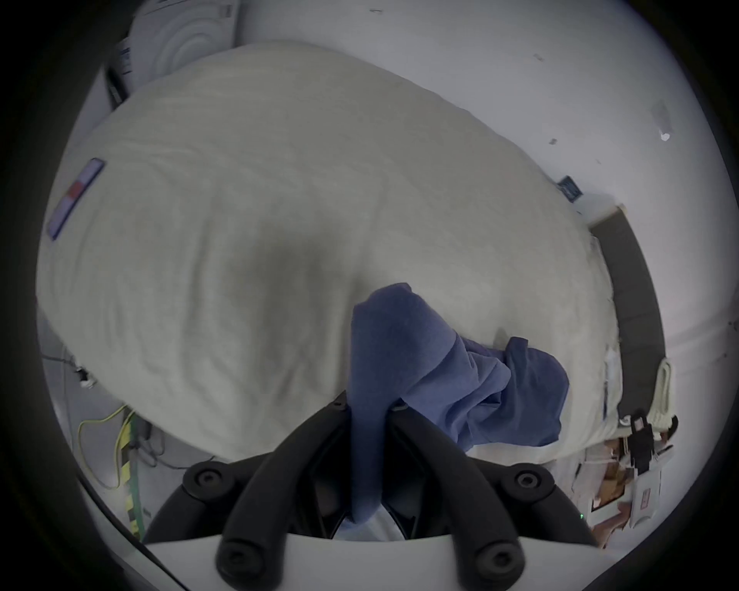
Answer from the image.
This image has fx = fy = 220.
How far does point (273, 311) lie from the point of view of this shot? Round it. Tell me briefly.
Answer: Somewhere near 19 cm.
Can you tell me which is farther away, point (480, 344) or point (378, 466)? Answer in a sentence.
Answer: That would be point (480, 344).
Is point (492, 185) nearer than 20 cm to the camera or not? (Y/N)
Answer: N
